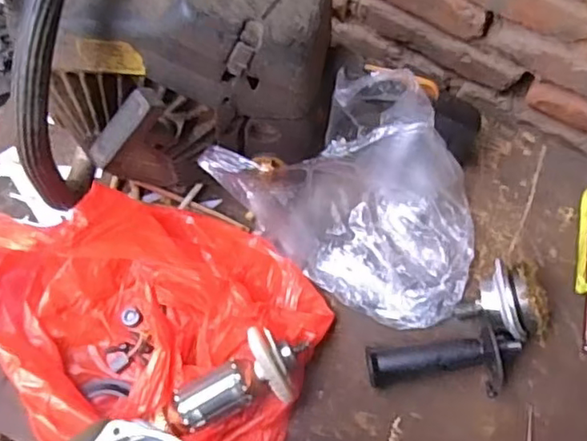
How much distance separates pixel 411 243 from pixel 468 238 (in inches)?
2.09

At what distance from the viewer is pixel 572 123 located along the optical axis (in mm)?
786

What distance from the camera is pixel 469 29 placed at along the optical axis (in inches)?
28.83

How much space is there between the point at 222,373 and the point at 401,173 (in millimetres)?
243

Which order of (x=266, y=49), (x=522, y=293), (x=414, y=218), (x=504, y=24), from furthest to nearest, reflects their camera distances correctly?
(x=504, y=24) > (x=414, y=218) > (x=522, y=293) > (x=266, y=49)

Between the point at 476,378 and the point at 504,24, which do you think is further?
the point at 504,24

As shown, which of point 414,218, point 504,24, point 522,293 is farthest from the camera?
point 504,24

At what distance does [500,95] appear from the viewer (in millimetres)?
811

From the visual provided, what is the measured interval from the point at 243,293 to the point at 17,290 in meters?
0.199

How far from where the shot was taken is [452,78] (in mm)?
831

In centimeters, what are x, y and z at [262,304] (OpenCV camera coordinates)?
(-2.7, 7.2, 52.0)

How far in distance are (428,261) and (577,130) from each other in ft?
1.235

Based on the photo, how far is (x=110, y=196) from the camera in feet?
1.697

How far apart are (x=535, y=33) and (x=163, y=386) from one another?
0.558m

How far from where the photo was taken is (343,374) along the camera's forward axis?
538mm

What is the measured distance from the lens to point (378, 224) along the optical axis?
573 millimetres

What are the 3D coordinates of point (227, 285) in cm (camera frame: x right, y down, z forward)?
(-5.5, 5.5, 51.2)

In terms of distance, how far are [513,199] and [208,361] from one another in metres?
0.331

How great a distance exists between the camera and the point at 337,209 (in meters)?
0.575

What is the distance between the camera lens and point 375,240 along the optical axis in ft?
1.875

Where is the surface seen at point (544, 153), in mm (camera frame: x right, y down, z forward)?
(255, -68, 620)

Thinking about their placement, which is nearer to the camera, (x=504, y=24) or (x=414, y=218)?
(x=414, y=218)

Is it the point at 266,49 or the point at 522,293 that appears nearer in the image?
the point at 266,49
